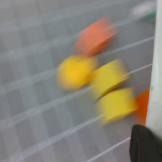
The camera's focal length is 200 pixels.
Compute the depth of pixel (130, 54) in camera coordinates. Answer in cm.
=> I'd say 36.6 centimetres.
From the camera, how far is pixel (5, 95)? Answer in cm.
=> That's 29.5 centimetres.
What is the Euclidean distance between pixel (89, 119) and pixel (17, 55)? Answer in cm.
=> 14.9 centimetres
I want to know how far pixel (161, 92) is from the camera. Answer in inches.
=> Approximately 4.3 inches.
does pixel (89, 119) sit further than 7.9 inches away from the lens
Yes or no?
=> Yes.
